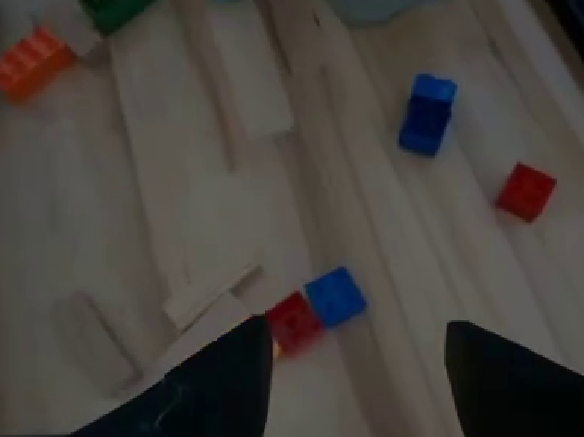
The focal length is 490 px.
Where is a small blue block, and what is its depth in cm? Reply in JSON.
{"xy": [332, 290], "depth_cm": 33.8}
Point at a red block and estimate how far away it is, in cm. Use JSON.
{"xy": [528, 188], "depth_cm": 36.1}
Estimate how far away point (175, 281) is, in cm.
36.4
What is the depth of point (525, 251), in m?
0.365
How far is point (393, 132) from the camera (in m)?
0.401
